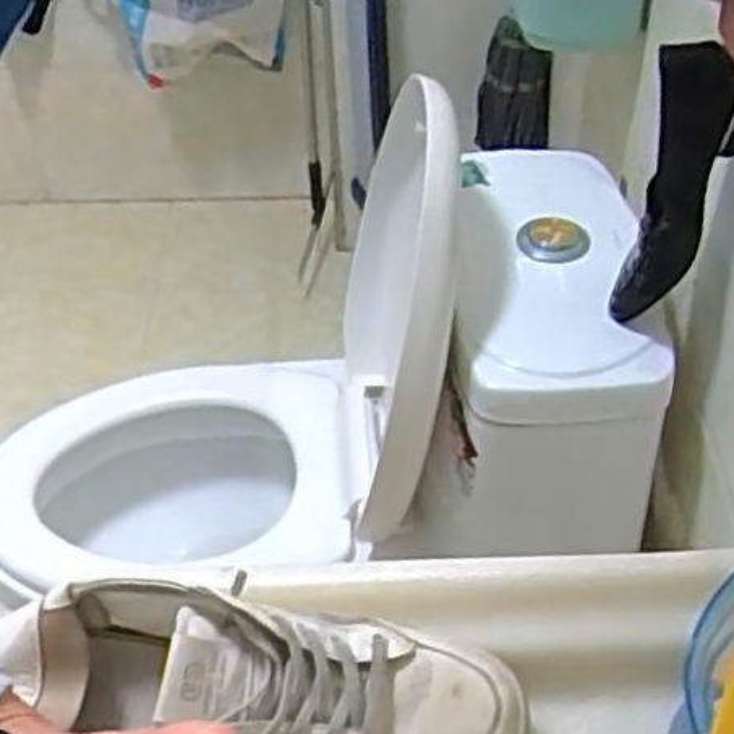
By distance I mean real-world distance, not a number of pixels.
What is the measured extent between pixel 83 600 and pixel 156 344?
5.393ft

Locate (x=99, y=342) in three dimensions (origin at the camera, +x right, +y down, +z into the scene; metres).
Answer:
(-0.500, -0.044, 2.098)

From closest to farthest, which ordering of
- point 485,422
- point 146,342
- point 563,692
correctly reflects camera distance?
point 563,692 < point 485,422 < point 146,342

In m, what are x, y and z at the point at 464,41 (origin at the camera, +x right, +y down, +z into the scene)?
(0.168, -0.559, 1.884)

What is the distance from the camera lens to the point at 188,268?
2244mm

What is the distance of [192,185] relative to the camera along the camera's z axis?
7.633 ft

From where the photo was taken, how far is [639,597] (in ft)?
1.72

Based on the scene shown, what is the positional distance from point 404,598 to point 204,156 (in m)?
1.86

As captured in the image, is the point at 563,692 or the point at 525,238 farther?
the point at 525,238

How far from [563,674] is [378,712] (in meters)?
0.11

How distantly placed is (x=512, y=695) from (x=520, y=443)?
18.58 inches

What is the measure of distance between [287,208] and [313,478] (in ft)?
3.66

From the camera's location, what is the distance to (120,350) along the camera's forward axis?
2.07m

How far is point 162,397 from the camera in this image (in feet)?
4.33

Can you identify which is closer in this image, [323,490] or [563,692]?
[563,692]

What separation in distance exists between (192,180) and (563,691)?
1928mm

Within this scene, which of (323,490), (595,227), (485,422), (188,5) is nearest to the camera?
(485,422)

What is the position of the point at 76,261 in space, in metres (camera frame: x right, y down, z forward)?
(-0.584, -0.212, 2.269)

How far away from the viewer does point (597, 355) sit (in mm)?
914

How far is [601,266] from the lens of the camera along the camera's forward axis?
992 millimetres

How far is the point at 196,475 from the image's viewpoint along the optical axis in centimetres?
131.2

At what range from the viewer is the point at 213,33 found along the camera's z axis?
1.93m

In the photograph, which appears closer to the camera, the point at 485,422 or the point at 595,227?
the point at 485,422
